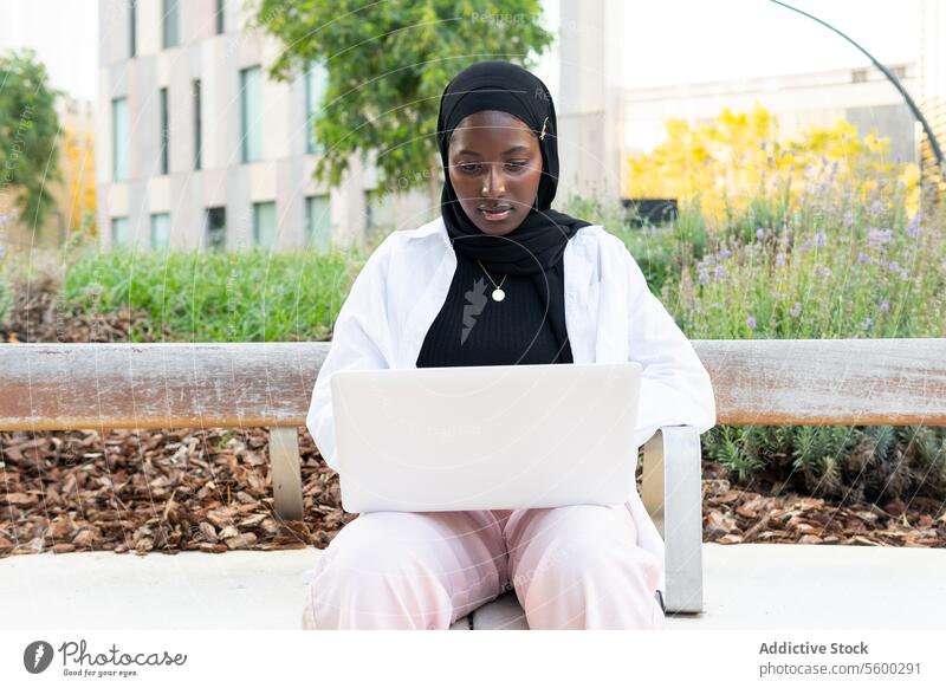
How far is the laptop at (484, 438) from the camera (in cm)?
135.8
